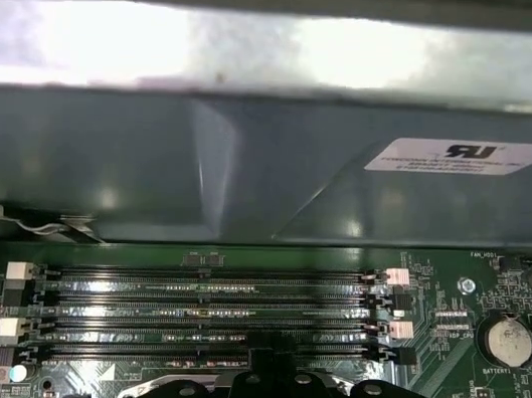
Which is nearer to the camera, would you say: pixel (x=83, y=223) or the white sticker near (x=469, y=158)? The white sticker near (x=469, y=158) is closest.
Okay, pixel (x=233, y=189) versus pixel (x=33, y=392): which one's closer to the camera? Pixel (x=233, y=189), it seems.
How far is pixel (x=220, y=228) from where the picture was taken, in centimeters? I'd say 14.2 centimeters.
From where this photo was taken, how far away is pixel (x=283, y=172), in centimeters? Approximately 8.2 centimeters.
What distance is pixel (x=62, y=287) from the camera at, in centimeters? Somewhere near 16.0 centimeters.
In three-dimensional space, how far apart are the white sticker near (x=469, y=158) and pixel (x=233, y=189), in centimeters? Looks like 4.9 centimeters.
distance from camera to pixel (x=3, y=378), in centimeters? I'd estimate 15.0 centimeters.
